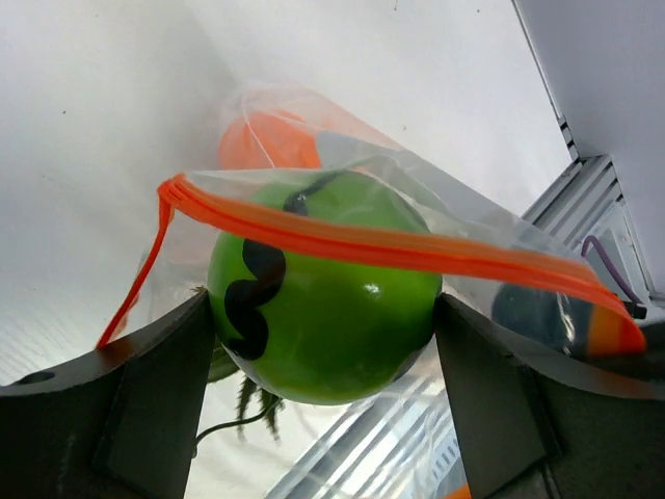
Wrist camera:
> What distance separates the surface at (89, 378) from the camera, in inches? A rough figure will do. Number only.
3
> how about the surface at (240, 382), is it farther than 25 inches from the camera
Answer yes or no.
No
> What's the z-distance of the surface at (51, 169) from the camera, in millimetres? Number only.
281
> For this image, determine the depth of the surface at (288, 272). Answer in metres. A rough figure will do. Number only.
0.12
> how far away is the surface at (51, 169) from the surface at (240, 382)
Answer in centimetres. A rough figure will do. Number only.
22
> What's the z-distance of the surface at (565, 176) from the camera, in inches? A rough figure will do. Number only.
23
